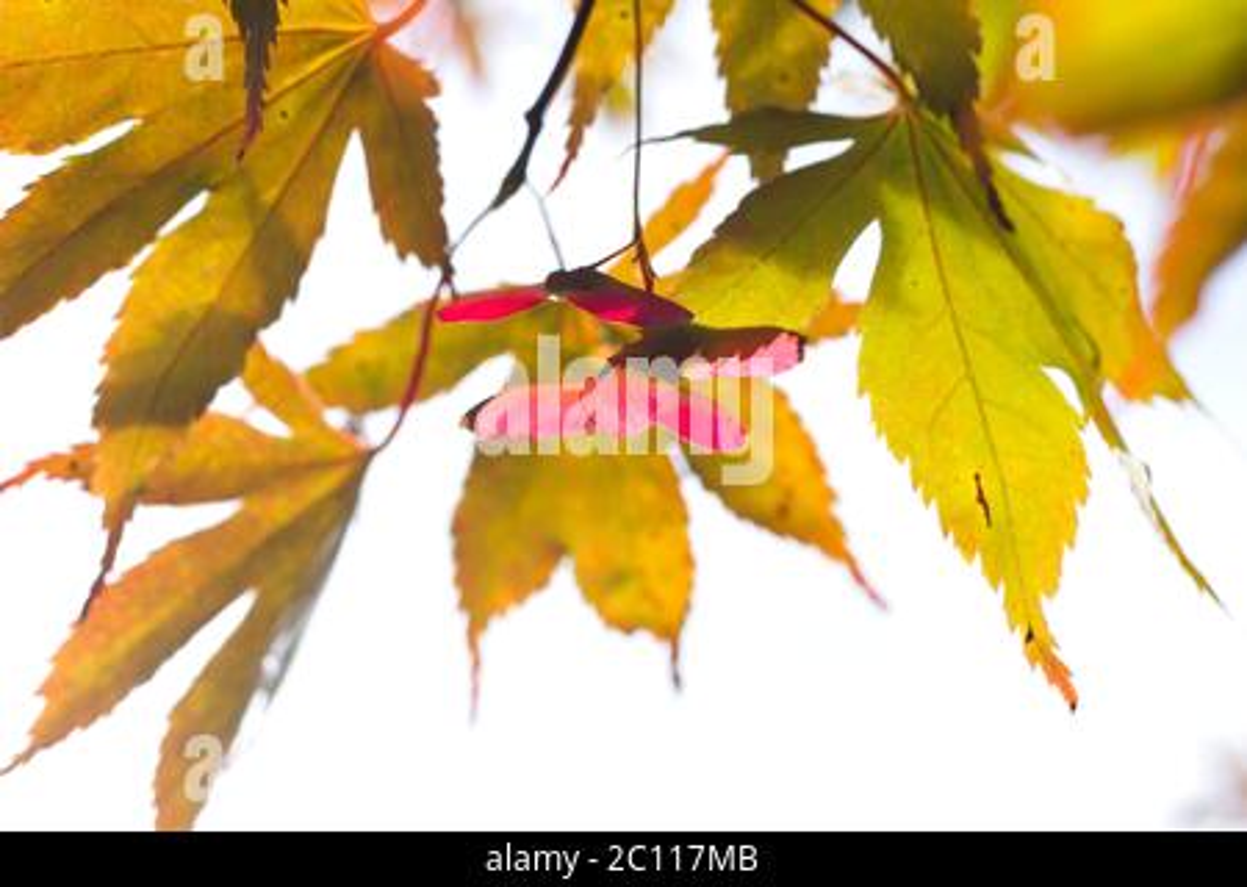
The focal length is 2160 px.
Straight-line distance, the pink winged seed at [608, 414] to the japanese maple leaf at [954, 328]: fifty-four millimetres.
Lengthwise, the pink winged seed at [608, 414] comes in at around thirty-two millimetres.
